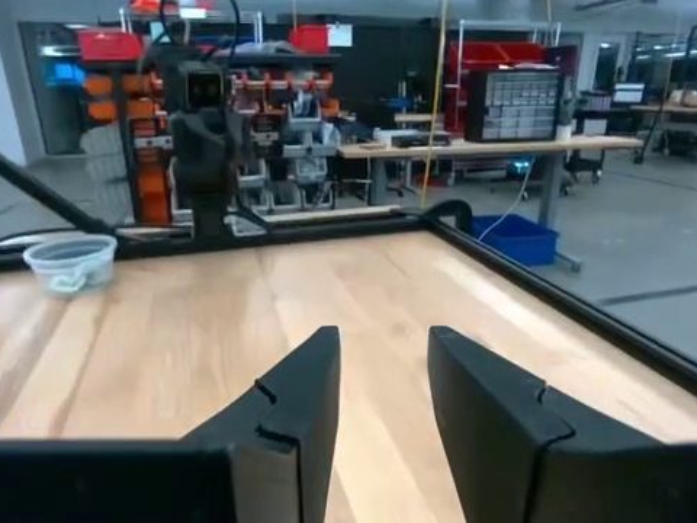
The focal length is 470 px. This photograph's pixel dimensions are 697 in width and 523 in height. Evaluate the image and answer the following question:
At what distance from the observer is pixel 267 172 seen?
2.302 metres

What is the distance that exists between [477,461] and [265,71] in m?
2.285

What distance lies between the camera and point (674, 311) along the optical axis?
228.8 cm

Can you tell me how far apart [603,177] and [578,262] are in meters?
2.993

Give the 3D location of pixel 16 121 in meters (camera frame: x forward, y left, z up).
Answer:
(4.601, 3.329, 1.406)

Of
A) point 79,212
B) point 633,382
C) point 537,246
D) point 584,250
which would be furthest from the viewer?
point 584,250

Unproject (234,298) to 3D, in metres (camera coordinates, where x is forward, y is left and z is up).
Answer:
(0.563, 0.137, -0.045)

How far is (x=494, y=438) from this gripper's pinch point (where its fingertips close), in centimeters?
4.1

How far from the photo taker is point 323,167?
2.352 meters

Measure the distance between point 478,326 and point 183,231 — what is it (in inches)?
19.46

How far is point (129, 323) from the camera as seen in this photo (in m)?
0.504

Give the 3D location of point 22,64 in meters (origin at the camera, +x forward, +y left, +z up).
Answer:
(4.613, 3.277, 1.978)

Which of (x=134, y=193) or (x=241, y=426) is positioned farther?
(x=134, y=193)

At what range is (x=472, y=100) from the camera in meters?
2.621

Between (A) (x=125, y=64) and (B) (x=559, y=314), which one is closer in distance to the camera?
(B) (x=559, y=314)

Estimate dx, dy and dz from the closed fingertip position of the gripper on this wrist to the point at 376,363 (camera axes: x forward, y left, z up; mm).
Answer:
(323, -18, -75)

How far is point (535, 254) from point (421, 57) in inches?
93.86

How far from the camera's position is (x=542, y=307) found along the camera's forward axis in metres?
0.540

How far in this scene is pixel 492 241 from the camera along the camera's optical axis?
9.181ft

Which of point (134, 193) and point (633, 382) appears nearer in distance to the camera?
point (633, 382)

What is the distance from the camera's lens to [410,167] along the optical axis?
387.6 centimetres

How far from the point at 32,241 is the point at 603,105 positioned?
5.289 m

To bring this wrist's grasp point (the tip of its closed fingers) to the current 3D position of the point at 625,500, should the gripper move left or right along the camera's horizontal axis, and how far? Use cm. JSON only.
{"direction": "right", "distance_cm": 1.9}

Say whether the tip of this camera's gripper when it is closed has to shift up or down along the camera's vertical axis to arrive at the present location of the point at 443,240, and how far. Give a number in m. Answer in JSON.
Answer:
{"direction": "up", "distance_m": 0.053}

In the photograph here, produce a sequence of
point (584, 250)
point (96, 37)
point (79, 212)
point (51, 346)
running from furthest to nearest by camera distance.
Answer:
1. point (584, 250)
2. point (96, 37)
3. point (79, 212)
4. point (51, 346)

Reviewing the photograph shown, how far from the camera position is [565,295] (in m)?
0.527

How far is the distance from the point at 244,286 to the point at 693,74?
6.492m
